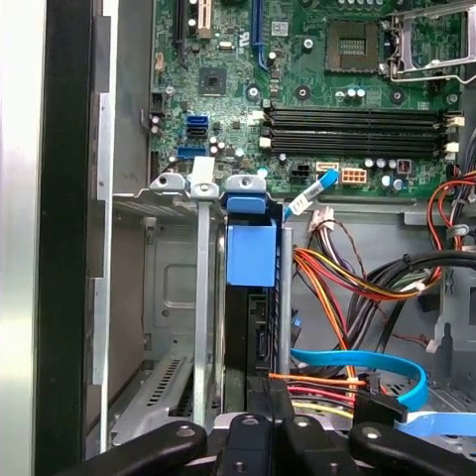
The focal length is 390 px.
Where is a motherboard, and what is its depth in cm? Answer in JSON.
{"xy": [276, 88], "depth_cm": 31.2}
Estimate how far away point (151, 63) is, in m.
0.313
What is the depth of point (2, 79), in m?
0.332
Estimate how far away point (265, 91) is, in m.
0.312
